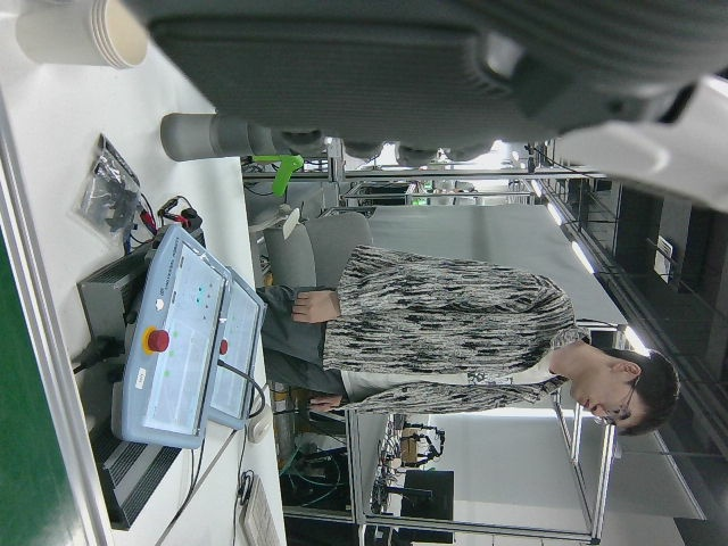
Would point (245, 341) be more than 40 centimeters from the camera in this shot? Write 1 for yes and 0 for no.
1
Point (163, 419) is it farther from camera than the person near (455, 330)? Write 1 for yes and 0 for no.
0
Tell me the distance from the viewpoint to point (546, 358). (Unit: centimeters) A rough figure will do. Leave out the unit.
144
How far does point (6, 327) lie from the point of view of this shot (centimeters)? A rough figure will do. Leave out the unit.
35
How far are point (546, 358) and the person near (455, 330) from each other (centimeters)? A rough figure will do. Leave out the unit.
26
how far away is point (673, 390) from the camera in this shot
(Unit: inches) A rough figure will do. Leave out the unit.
53
